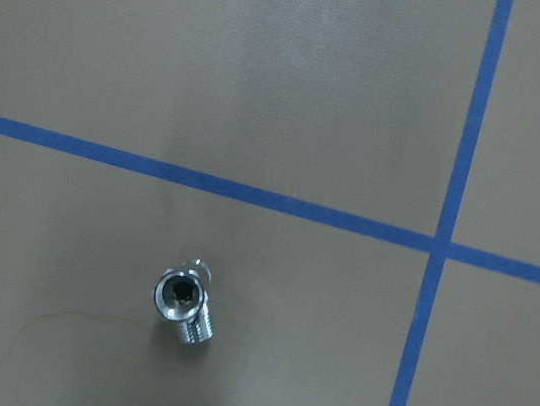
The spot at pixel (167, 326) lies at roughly 0.277 meters from the camera.
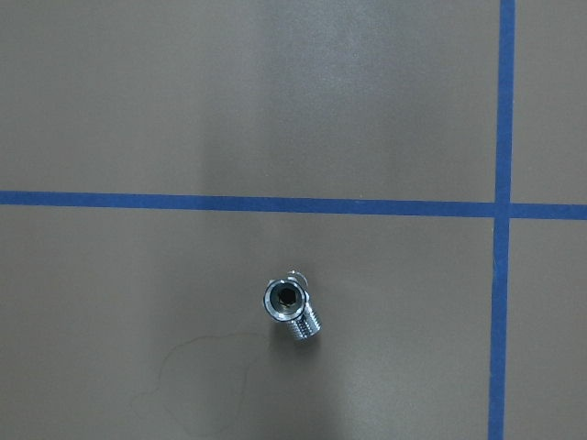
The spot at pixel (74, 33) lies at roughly 0.306 meters from the camera.
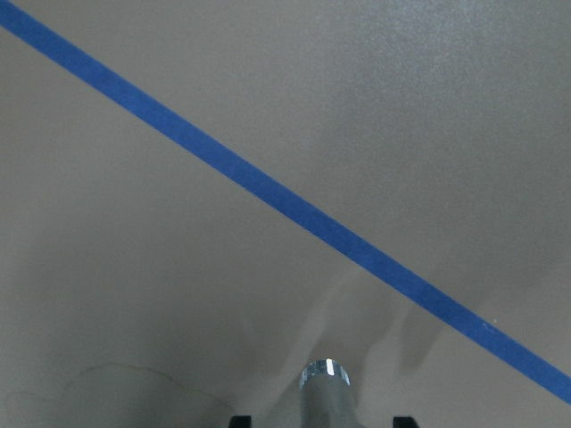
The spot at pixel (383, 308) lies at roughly 0.177 meters from the camera.
